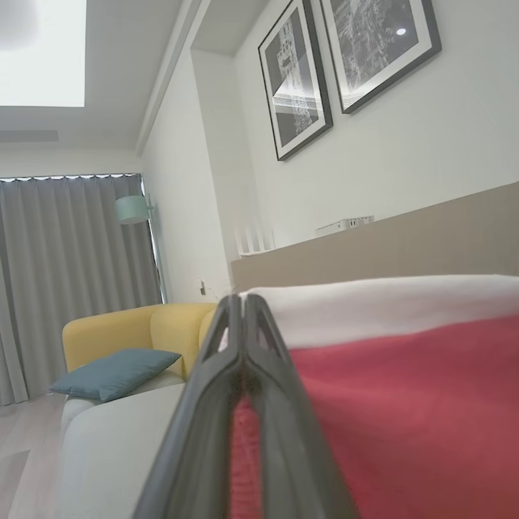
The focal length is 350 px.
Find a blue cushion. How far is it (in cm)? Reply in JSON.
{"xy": [114, 371], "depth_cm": 165.5}
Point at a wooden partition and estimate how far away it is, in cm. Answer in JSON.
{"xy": [463, 231], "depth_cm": 77.1}
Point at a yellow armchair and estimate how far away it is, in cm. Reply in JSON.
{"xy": [125, 331], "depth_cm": 274.6}
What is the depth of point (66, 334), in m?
2.647
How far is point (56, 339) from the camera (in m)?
3.355
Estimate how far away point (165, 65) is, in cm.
238.2
